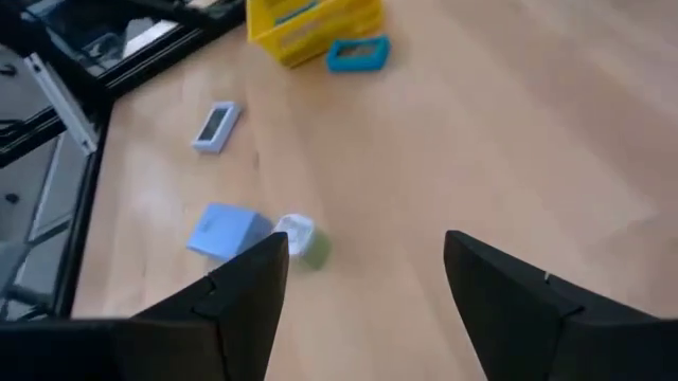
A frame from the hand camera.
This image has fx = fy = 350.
To get my fingers lined up with the pale blue block, which way and how far do I move sideways?
[A] left: 0.096 meters
[B] right: 0.096 meters
A
Determine whether the gripper is lined up with the blue charger at <356, 54> to a tolerance of 0.04 meters.
[A] Yes
[B] No
B
What distance separates the pale blue block from the camera?
[A] 0.277 meters
[B] 0.535 meters
A
